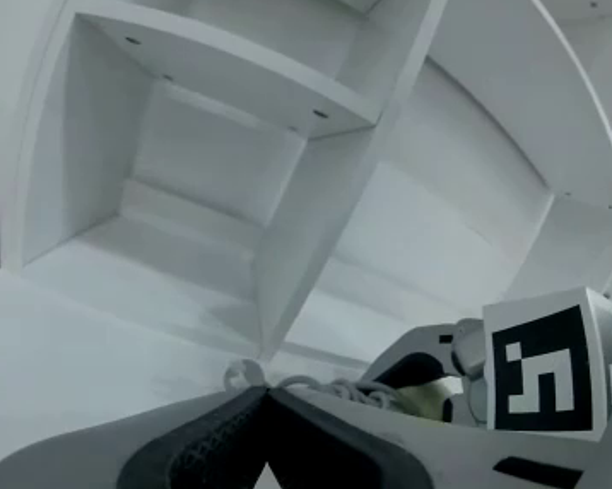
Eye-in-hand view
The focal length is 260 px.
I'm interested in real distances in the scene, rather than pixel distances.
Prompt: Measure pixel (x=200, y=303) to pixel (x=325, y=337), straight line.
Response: 173 mm

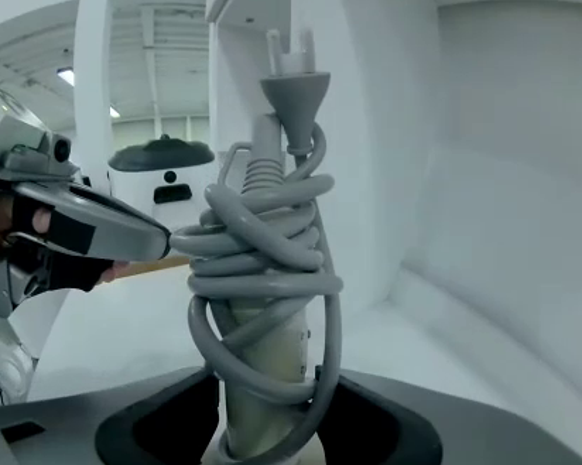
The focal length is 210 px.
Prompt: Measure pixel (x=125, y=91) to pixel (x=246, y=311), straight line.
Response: 4550 mm

